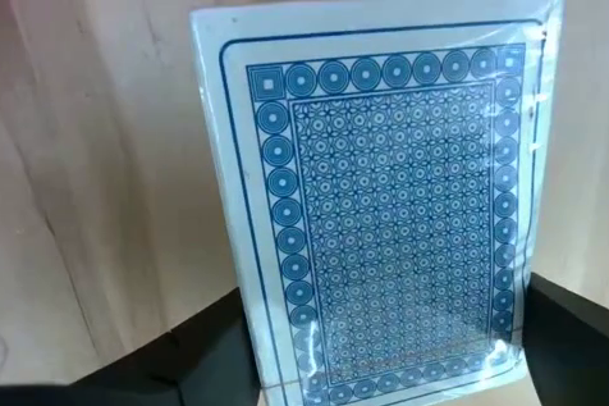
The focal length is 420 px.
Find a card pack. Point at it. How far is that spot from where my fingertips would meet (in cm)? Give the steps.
Where the fingertips would meet: pixel (400, 297), depth ~ 10.9 cm
Card pack: pixel (388, 210), depth ~ 8.1 cm
Ahead = object depth - fingertip depth = 8.1 - 10.9 = -2.8 cm
Right of the fingertips ~ -0.5 cm
Down from the fingertips ~ -2.2 cm
Straight-line distance = sqrt(ahead**2 + right**2 + down**2) = sqrt((-2.8)**2 + (-0.5)**2 + (-2.2)**2) = 3.6 cm
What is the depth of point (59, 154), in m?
0.09
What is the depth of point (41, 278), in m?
0.10
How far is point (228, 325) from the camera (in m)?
0.08
